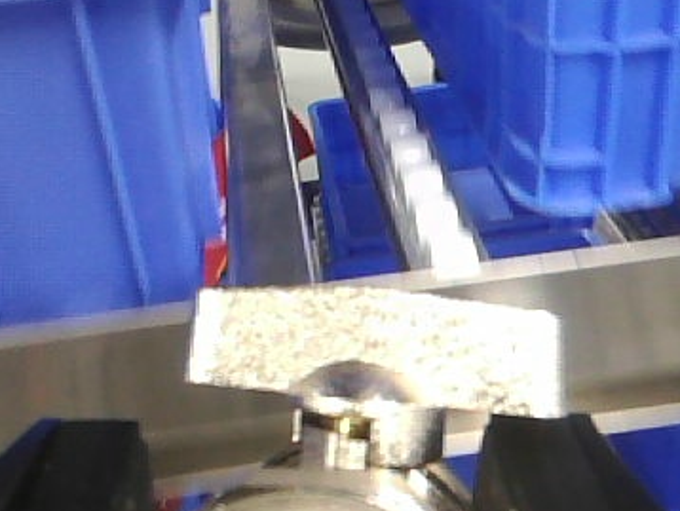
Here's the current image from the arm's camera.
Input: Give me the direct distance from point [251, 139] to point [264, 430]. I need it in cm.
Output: 16.8 cm
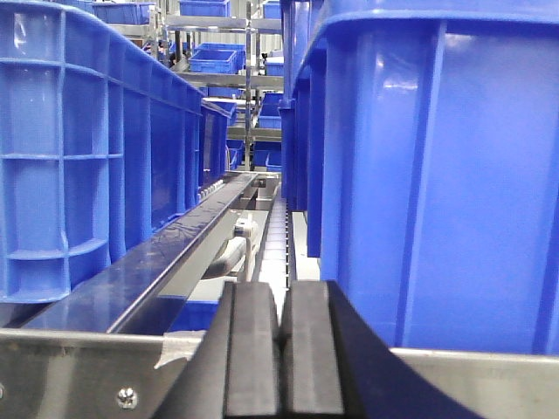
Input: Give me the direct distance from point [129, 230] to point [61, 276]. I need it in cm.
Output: 8.4 cm
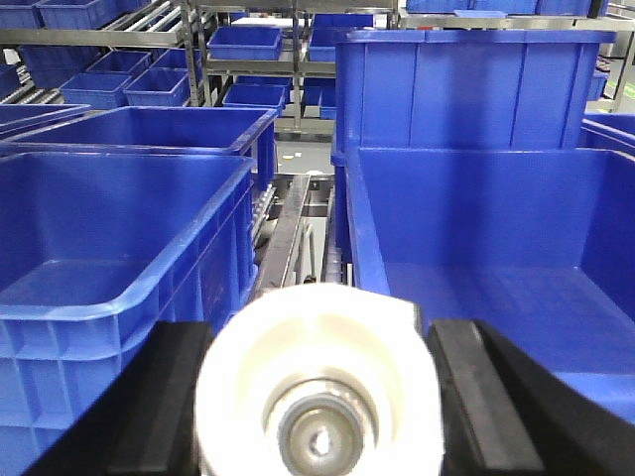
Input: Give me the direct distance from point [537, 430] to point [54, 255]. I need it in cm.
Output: 73.7 cm
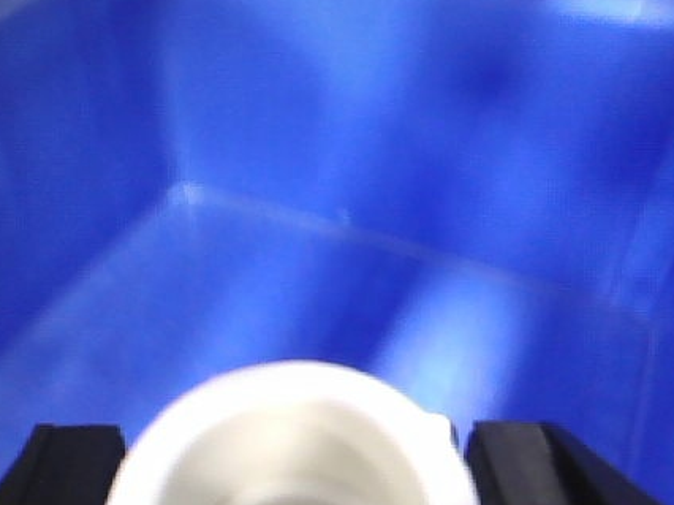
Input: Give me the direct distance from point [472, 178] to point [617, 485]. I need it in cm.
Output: 33.6 cm
